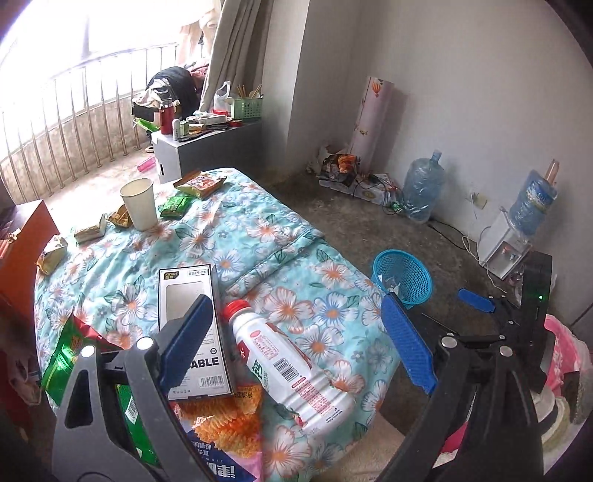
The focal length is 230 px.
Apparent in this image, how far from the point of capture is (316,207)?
136.0 cm

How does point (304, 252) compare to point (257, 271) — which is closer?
point (257, 271)

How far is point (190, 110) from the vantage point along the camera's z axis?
121.9cm

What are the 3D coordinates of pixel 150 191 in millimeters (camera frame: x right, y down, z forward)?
(-267, -81, 342)

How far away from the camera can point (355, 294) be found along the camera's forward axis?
355 millimetres

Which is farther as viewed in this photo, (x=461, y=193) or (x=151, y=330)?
(x=461, y=193)

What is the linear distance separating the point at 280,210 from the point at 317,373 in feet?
1.100

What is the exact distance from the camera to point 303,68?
3.450 ft

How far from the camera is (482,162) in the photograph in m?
1.111

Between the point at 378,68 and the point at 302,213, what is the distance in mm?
1209

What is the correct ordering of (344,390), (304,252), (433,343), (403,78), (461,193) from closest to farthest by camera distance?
1. (433,343)
2. (344,390)
3. (304,252)
4. (403,78)
5. (461,193)

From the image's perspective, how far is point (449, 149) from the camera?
48.57 inches

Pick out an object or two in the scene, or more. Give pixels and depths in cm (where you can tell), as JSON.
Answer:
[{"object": "orange box", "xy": [22, 252]}, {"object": "white plastic bottle", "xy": [296, 366], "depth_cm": 21.1}, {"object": "dispenser", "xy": [504, 252]}, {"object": "grey cabinet", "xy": [207, 148], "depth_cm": 102.1}, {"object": "paper cup", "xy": [139, 204], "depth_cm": 33.3}, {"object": "green snack bag", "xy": [67, 352]}]

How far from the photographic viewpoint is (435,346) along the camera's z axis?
69 mm

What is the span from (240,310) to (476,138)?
1.664 metres

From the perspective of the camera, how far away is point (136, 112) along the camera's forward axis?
3.845 feet

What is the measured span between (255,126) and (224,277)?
3.733 ft

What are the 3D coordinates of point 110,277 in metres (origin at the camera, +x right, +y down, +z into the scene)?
(-0.313, 0.069, 0.279)
